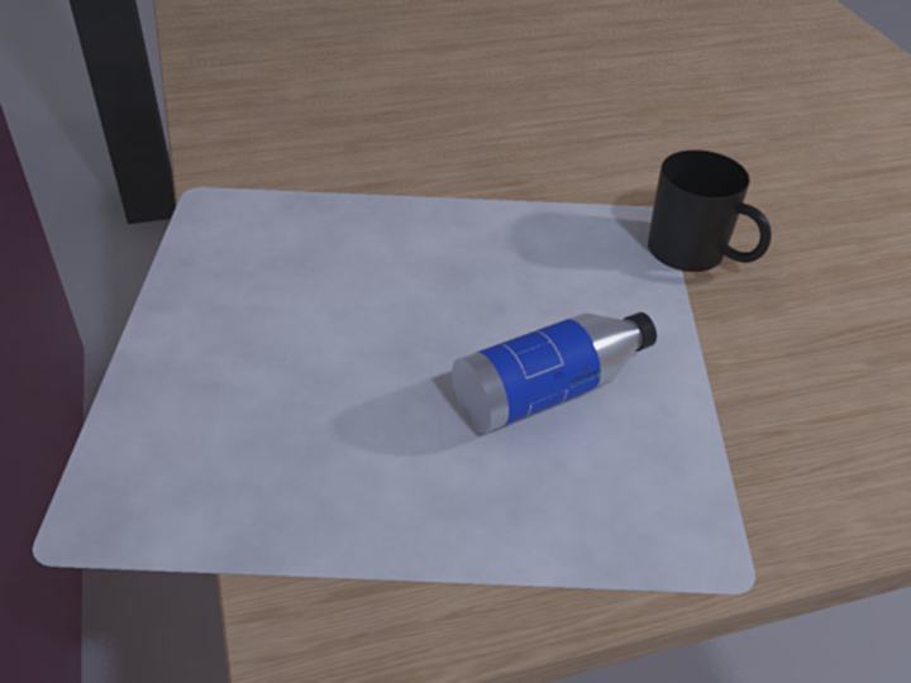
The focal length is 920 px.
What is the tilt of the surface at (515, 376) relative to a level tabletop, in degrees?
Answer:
35 degrees
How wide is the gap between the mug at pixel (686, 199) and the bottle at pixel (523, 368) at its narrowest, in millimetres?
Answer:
116 millimetres
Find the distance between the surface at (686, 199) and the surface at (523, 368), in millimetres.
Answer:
243 millimetres
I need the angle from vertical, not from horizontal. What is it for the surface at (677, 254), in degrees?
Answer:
3 degrees
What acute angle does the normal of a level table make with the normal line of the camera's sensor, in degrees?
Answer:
46 degrees
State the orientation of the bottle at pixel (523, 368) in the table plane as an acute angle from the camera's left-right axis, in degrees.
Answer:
29 degrees
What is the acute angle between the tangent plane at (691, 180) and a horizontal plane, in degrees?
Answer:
88 degrees
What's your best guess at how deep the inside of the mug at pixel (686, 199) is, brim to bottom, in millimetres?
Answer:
78 millimetres
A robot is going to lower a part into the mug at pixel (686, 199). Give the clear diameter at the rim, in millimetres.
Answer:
75 millimetres
